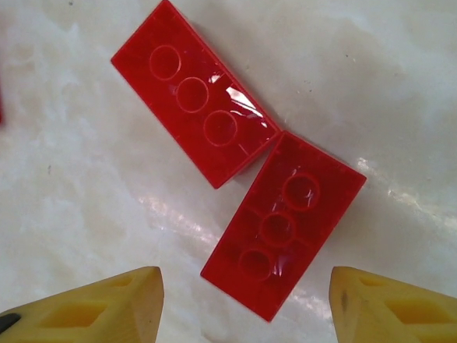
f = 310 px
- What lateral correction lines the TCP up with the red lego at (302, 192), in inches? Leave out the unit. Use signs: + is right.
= +0.8
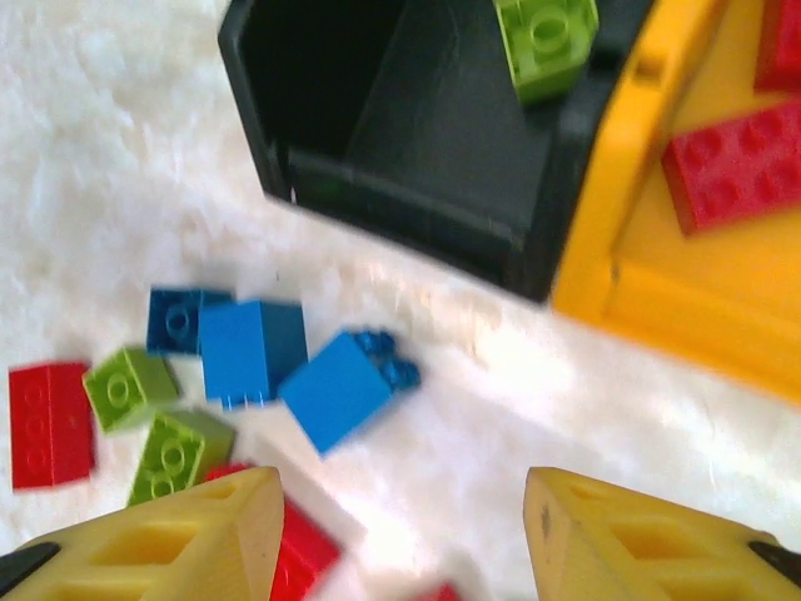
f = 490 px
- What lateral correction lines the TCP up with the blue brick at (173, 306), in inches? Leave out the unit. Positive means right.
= -4.2
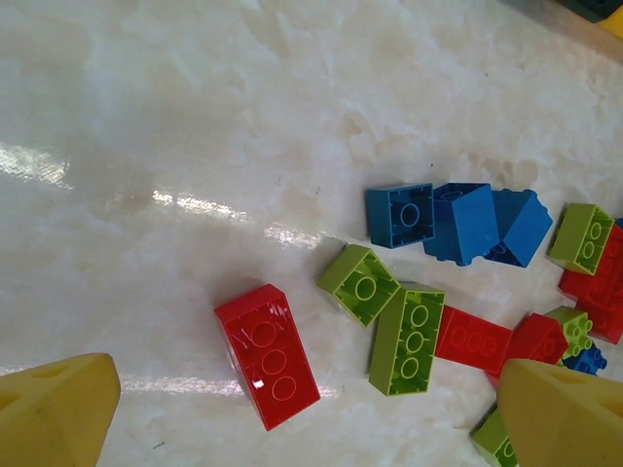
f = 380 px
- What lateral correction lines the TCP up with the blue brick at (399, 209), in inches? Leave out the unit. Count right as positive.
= +2.0
